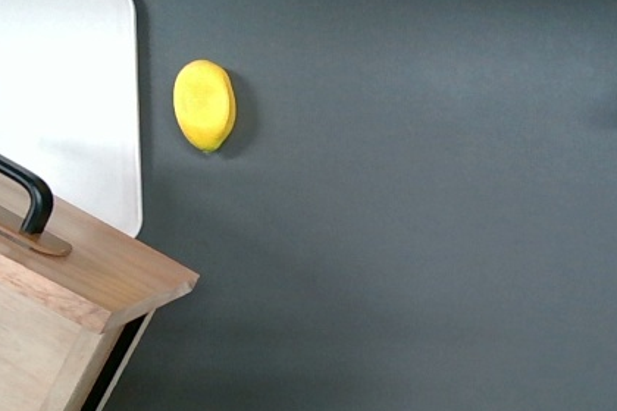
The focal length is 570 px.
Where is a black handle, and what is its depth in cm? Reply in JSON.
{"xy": [41, 198], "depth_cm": 31.3}
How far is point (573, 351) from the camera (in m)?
0.624
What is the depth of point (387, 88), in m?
0.570
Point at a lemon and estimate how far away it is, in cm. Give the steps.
Position in the image: (204, 102)
Edge pixels: (204, 59), (204, 150)
Size in pixels = 150 - 59 = 91 px
Actual size ≈ 8.5 cm
Distance from the camera = focal length × actual size / size in pixels = 570 × 8.5 / 91 = 53.2 cm
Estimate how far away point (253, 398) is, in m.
0.628
